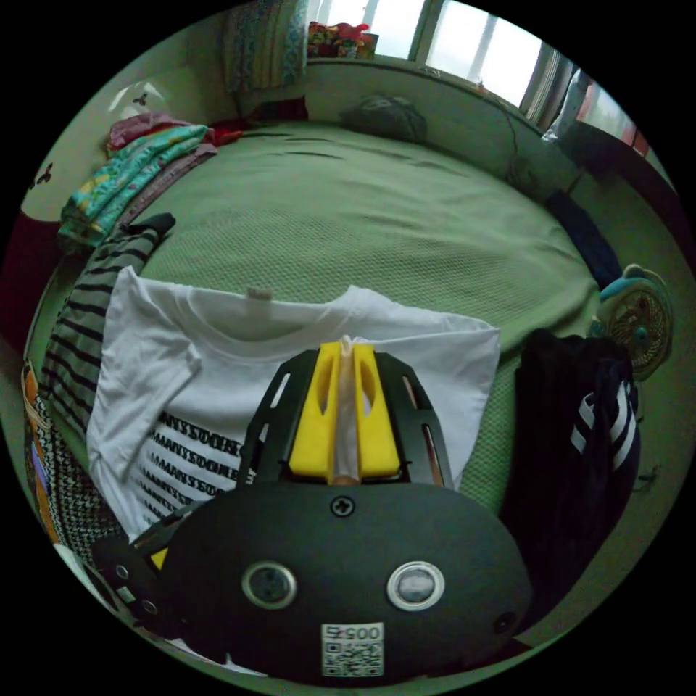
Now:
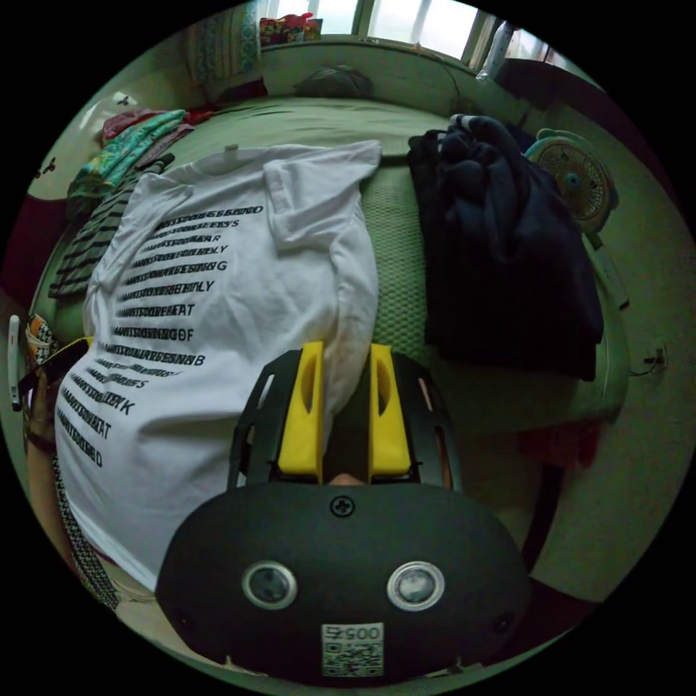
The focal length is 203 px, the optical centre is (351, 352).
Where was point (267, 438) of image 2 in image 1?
on the gripper
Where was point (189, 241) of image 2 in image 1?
hidden
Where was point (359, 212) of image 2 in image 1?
hidden
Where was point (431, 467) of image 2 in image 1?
on the gripper
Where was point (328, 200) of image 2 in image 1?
hidden
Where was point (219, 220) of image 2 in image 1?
hidden
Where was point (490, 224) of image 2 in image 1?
moved
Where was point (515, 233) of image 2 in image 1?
moved
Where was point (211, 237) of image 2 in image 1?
hidden
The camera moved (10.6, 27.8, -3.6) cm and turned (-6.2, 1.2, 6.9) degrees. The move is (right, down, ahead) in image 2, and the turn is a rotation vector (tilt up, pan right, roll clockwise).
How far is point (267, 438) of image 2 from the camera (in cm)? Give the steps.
Same point in image 1: it moves with the camera, so can't triangulate
Depth ≈ 6.7 cm
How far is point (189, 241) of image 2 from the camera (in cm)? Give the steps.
Same point in image 1: hidden, so can't triangulate
Depth ≈ 18.7 cm
